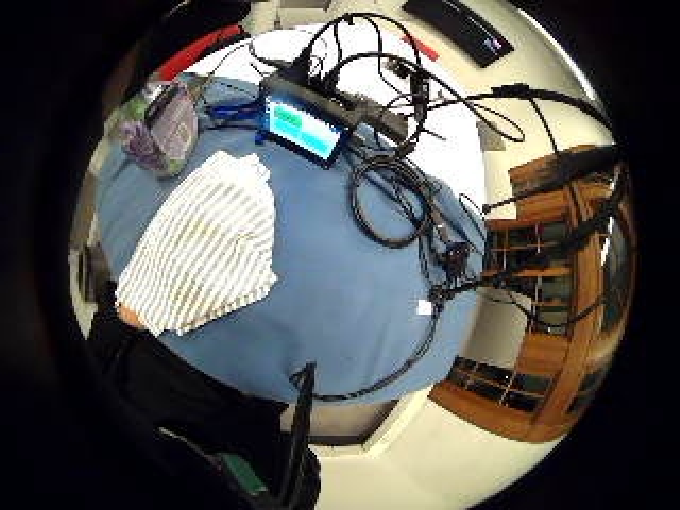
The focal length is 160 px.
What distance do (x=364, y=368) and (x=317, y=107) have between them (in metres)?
0.37

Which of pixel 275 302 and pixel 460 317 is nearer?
pixel 275 302

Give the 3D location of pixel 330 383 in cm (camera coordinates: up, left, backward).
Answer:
(-21.6, 2.3, -19.9)

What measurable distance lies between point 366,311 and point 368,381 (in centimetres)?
13.5

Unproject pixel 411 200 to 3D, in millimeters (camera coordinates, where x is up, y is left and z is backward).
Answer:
(85, -124, -283)

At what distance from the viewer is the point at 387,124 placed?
0.27 metres

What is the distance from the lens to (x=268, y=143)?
208 millimetres

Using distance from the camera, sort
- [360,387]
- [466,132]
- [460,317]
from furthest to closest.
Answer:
[466,132]
[460,317]
[360,387]

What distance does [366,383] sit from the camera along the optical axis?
8.59 inches

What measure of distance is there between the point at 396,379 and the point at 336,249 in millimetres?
272

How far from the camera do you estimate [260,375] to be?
0.17m

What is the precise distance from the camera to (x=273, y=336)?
0.601 feet

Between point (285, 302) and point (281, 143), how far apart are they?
0.767 ft

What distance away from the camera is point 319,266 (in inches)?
8.52

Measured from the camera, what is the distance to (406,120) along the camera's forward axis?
30.2 centimetres

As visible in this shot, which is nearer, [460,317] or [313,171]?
[313,171]

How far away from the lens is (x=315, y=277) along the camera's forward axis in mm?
213

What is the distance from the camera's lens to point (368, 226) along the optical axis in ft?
0.76

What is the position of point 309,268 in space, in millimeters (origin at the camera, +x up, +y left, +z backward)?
(-31, 48, -211)

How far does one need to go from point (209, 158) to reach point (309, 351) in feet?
1.00

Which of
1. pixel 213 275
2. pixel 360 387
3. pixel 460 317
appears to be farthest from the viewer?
pixel 460 317

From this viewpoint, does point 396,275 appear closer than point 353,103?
No

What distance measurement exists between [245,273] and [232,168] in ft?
0.44
